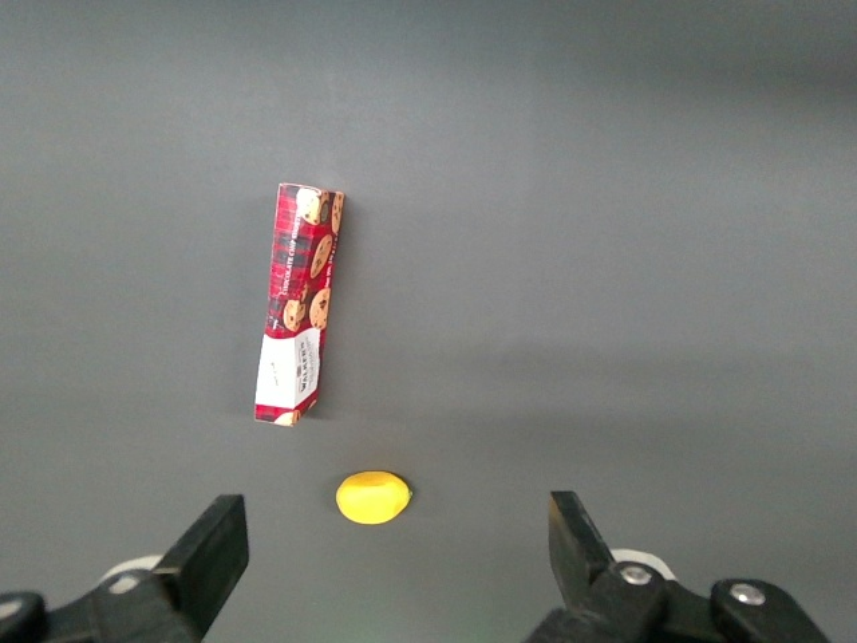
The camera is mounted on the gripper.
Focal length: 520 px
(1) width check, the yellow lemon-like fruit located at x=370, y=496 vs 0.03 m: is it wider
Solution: Yes
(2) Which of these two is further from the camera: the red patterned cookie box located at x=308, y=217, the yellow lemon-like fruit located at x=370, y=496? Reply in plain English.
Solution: The yellow lemon-like fruit is further away.
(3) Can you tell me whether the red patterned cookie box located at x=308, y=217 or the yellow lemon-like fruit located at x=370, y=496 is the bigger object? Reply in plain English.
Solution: The bigger one is the red patterned cookie box.
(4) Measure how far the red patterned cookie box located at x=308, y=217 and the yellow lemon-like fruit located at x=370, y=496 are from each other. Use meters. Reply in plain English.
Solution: That's roughly 0.31 m.
